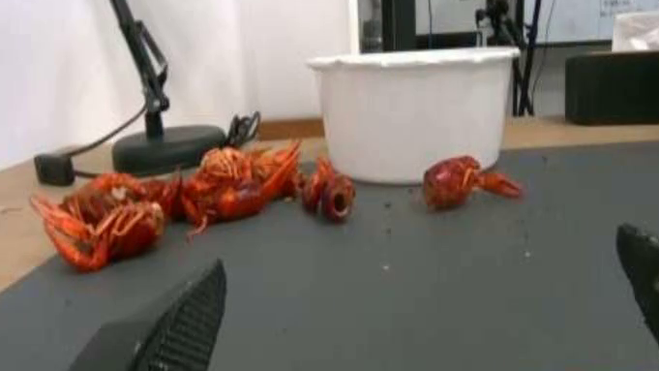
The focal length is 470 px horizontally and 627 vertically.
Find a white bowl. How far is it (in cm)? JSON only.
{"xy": [413, 109], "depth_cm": 42.8}
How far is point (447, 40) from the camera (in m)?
2.51
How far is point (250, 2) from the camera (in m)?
0.69
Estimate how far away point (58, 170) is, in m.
0.55
